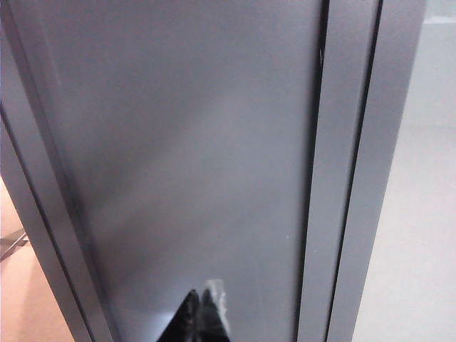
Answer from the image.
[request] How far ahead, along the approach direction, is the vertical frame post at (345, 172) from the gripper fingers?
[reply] 158 millimetres
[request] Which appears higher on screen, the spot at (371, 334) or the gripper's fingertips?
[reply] the gripper's fingertips
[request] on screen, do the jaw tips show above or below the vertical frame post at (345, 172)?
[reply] below
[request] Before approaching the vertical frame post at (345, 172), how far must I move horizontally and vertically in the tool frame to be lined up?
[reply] right 96 millimetres, down 54 millimetres
